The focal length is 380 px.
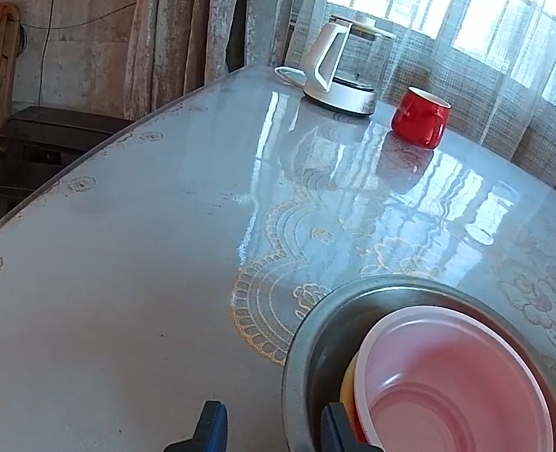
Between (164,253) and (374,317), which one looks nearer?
(374,317)

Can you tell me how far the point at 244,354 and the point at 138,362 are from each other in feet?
0.201

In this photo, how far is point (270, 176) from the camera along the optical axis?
15.36 inches

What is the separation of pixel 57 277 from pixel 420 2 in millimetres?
1238

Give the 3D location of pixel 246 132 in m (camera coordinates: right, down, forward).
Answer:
(-0.038, -0.120, 0.472)

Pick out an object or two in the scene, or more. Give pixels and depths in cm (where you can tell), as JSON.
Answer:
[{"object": "white kettle", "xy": [340, 70]}, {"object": "pale pink plastic bowl", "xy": [454, 412], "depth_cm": 18.6}, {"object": "steel basin", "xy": [315, 351], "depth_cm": 15.7}, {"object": "dark bench", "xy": [16, 153]}, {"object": "red mug", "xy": [420, 116], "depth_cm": 58.0}]

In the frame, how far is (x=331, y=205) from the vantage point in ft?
1.212

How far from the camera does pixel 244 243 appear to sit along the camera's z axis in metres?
0.290

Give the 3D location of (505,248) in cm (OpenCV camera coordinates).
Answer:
(28.1, 1.3, 41.2)

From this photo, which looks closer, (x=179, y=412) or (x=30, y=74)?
(x=179, y=412)

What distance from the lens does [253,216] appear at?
0.323 m

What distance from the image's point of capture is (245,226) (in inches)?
12.18

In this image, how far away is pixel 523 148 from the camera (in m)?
1.011

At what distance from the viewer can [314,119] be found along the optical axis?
1.893ft

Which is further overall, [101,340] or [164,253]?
[164,253]

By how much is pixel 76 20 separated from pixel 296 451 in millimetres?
1602

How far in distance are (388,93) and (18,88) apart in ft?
4.884

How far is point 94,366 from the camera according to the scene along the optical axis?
178 millimetres
